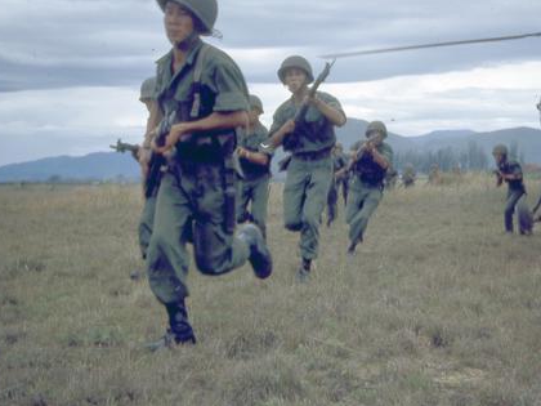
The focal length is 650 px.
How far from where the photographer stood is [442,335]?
5.19 meters

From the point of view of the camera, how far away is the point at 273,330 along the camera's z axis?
5333 millimetres

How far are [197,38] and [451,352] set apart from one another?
9.95 ft

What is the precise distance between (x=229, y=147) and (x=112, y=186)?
29.5 meters

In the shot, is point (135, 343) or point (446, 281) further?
point (446, 281)

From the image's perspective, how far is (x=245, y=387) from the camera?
4.09 meters

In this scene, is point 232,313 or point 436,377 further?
point 232,313

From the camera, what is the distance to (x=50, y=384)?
416cm

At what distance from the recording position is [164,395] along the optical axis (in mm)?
3954

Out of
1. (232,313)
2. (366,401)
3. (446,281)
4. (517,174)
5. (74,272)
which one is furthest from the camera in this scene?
(517,174)

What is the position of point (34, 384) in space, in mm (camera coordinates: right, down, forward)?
(-1495, 1153, 4210)

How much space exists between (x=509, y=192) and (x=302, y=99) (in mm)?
6063

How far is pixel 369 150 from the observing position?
9754 millimetres

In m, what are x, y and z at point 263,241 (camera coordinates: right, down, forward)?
(-0.06, 0.34, 5.75)

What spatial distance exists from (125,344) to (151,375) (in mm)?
913

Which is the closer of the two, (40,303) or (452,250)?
(40,303)

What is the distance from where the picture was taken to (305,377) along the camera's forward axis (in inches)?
172

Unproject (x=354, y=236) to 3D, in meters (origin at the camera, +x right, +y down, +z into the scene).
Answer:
(1.28, 0.51, 9.82)

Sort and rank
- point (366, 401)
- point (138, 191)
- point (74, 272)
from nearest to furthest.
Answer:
point (366, 401)
point (74, 272)
point (138, 191)

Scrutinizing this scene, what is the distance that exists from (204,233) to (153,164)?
644 millimetres

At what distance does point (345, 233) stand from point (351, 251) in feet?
10.3

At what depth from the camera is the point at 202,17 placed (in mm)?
4688

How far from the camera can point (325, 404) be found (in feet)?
12.7
